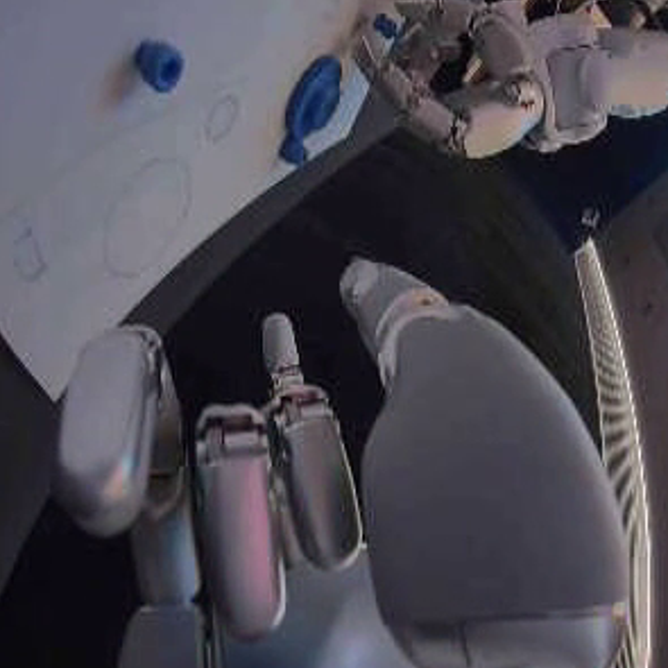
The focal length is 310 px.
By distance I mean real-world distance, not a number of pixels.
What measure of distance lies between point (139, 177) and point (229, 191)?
0.097m

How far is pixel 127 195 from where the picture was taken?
0.131 m

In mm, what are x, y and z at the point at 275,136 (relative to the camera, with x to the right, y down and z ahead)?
(-50, -129, 231)

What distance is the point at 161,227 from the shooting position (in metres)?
0.173

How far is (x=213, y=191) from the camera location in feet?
0.668

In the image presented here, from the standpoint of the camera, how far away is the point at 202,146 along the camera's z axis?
0.534 ft

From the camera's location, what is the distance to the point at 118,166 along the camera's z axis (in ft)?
0.374

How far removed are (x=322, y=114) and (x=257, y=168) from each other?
0.065 m

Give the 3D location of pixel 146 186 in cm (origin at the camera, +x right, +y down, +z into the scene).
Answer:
(-9.9, -6.3, 14.0)

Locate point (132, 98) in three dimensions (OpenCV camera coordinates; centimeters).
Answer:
(-8.4, -7.8, 9.8)

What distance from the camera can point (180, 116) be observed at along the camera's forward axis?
0.132m

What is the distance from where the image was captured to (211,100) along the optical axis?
144mm

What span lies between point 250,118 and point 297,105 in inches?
1.75

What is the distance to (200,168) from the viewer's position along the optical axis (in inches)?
6.85

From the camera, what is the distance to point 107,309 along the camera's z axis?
161mm

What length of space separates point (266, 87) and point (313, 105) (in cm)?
5.7

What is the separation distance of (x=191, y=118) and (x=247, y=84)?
4.2cm

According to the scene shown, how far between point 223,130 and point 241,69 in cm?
3.3
